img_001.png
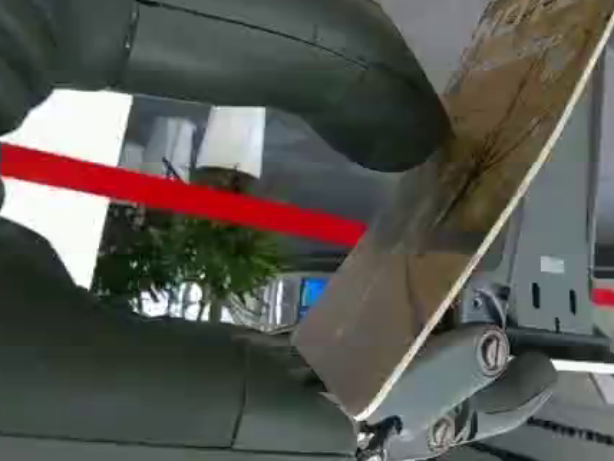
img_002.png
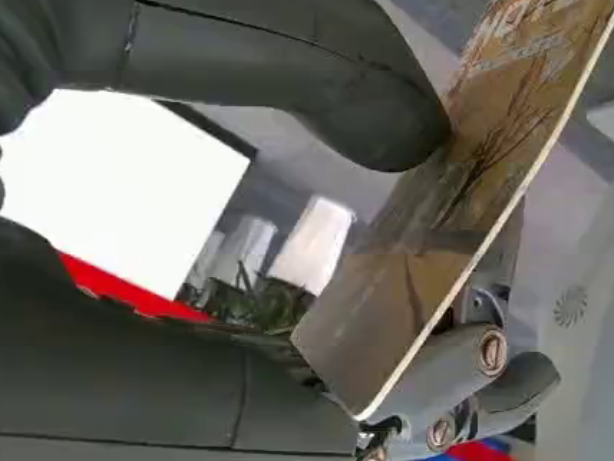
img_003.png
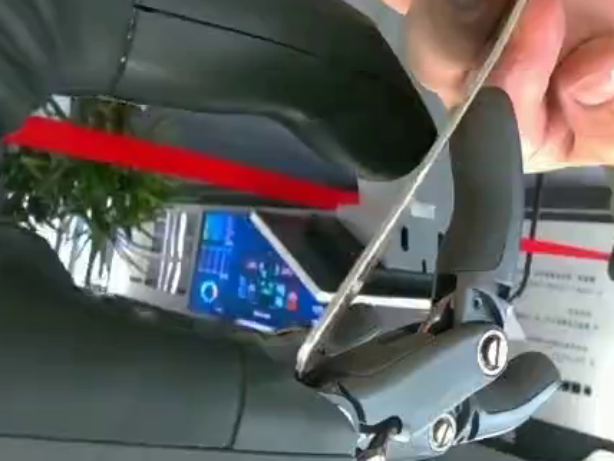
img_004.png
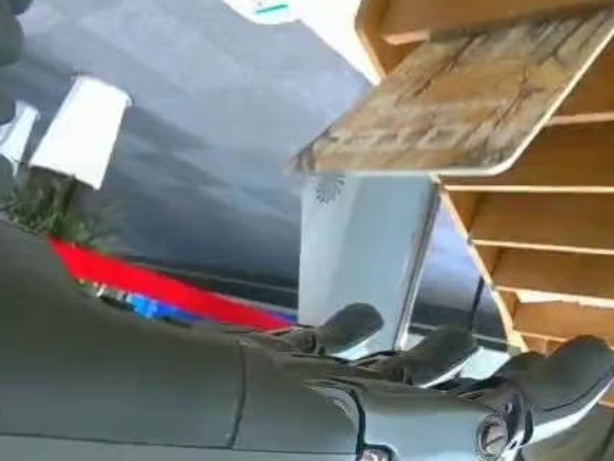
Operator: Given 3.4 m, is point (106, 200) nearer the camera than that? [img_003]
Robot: yes
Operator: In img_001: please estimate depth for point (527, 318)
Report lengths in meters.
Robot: Approximately 1.027 m.
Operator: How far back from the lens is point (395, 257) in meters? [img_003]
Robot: The camera is 1.138 m from point (395, 257).
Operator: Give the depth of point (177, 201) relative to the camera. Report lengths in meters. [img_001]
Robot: That's 1.037 m.
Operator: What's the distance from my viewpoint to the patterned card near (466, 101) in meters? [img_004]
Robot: It's 0.113 m away.
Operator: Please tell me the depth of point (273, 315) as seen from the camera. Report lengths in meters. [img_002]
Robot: Looks like 2.657 m.
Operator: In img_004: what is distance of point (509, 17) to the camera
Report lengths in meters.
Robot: Approximately 0.136 m.
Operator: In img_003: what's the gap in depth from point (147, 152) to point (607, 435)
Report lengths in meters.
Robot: Point (607, 435) is 3.323 m farther back.
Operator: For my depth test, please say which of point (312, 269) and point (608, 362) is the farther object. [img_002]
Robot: Point (312, 269), I'd say.
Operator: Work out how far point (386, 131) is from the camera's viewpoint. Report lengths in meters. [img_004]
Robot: Depth: 0.119 m.
